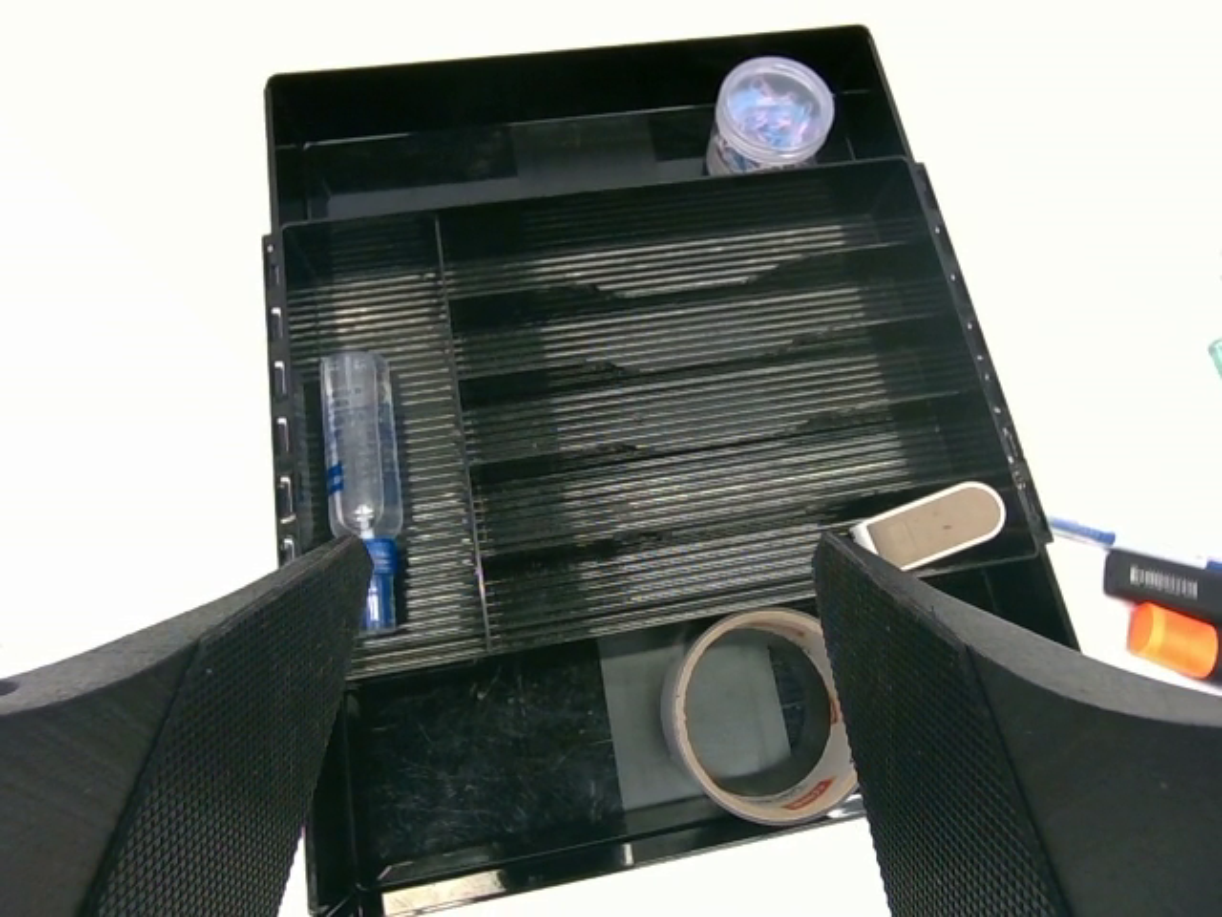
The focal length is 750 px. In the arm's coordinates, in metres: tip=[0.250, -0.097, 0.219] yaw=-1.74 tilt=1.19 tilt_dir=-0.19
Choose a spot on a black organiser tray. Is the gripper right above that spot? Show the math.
Black organiser tray: at (575, 870)
Where the gripper would land: (576, 668)
Gap right in the image ≈ 0.000 m
Gap up in the image ≈ -0.080 m
Image right, in the arm's axes = (cos(yaw), sin(yaw)) = (cos(-1.74), sin(-1.74)) = (-0.168, -0.986)
Image up, in the arm's axes = (-sin(yaw), cos(yaw)) = (0.986, -0.168)
Move = gap right * image right + gap up * image up = 0.000 * (-0.168, -0.986) + (-0.080) * (0.986, -0.168) = (-0.079, 0.013) m
Target = tip + move = (0.250, -0.097) + (-0.079, 0.013) = (0.171, -0.084) m
Length of the move = sqrt((-0.079)^2 + 0.013^2) = 0.080 m
Lined up (within 0.02 m)? 0.080 >= 0.02, so no
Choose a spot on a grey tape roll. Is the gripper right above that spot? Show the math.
Grey tape roll: at (764, 713)
Where the gripper would land: (576, 668)
Gap right in the image ≈ 0.087 m
Gap up in the image ≈ -0.020 m
Image right, in the arm's axes = (cos(yaw), sin(yaw)) = (cos(-1.74), sin(-1.74)) = (-0.168, -0.986)
Image up, in the arm's axes = (-sin(yaw), cos(yaw)) = (0.986, -0.168)
Move = gap right * image right + gap up * image up = 0.087 * (-0.168, -0.986) + (-0.020) * (0.986, -0.168) = (-0.034, -0.082) m
Target = tip + move = (0.250, -0.097) + (-0.034, -0.082) = (0.216, -0.179) m
Length of the move = sqrt((-0.034)^2 + (-0.082)^2) = 0.089 m
Lined up (within 0.02 m)? 0.089 >= 0.02, so no
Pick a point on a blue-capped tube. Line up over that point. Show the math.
Blue-capped tube: at (359, 480)
Where the gripper would land: (576, 668)
Gap right in the image ≈ -0.098 m
Gap up in the image ≈ 0.079 m
Image right, in the arm's axes = (cos(yaw), sin(yaw)) = (cos(-1.74), sin(-1.74)) = (-0.168, -0.986)
Image up, in the arm's axes = (-sin(yaw), cos(yaw)) = (0.986, -0.168)
Move = gap right * image right + gap up * image up = -0.098 * (-0.168, -0.986) + 0.079 * (0.986, -0.168) = (0.094, 0.083) m
Target = tip + move = (0.250, -0.097) + (0.094, 0.083) = (0.344, -0.014) m
Length of the move = sqrt(0.094^2 + 0.083^2) = 0.125 m
Lined up before moving (within 0.02 m)? 0.125 >= 0.02, so no
